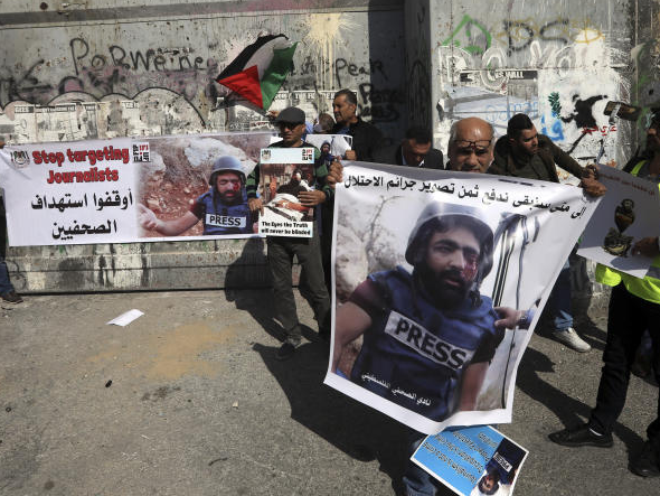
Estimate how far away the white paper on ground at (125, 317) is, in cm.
540.8
